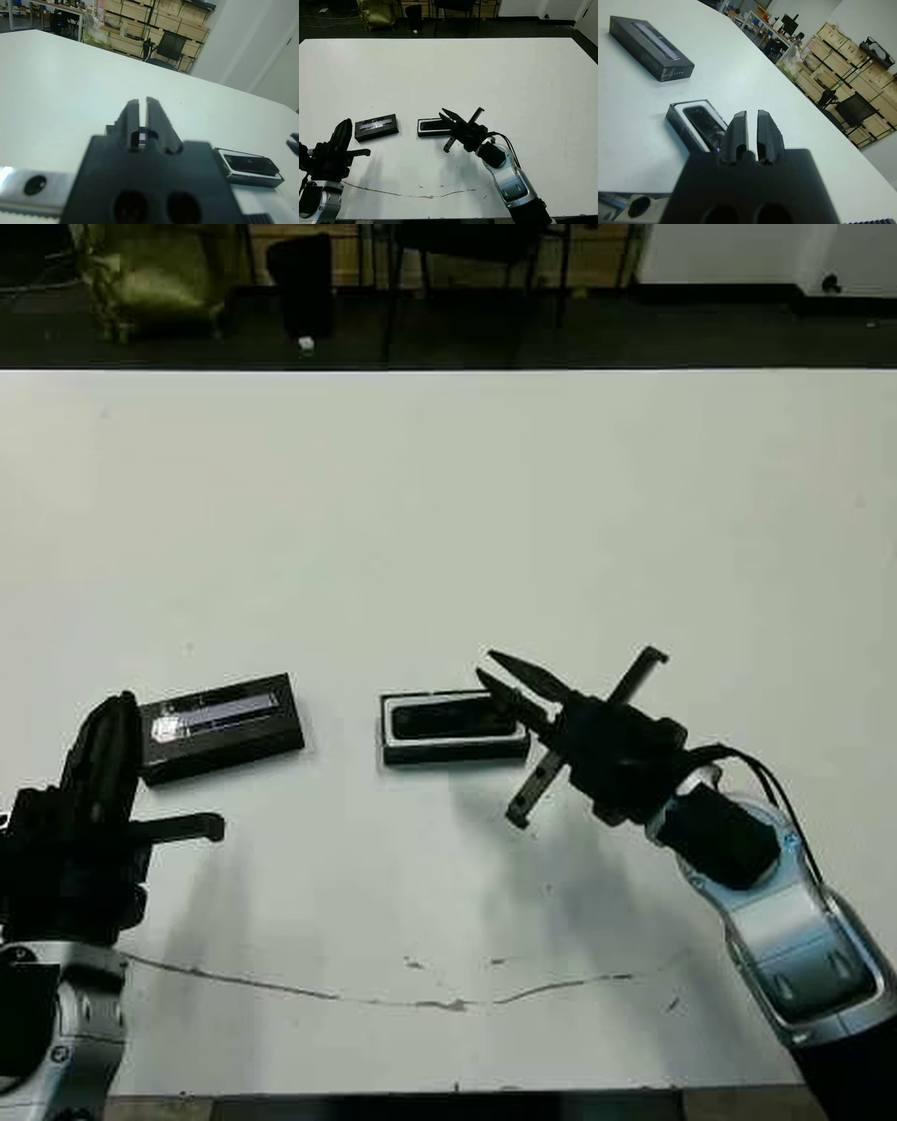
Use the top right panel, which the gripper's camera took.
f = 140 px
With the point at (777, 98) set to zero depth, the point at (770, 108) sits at -7cm.
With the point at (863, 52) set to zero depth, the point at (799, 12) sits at 141cm.
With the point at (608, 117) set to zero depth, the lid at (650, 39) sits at 7cm.
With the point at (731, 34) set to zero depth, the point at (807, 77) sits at 197cm.
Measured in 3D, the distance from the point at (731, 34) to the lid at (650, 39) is 45cm.
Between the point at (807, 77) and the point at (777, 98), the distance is 245cm.
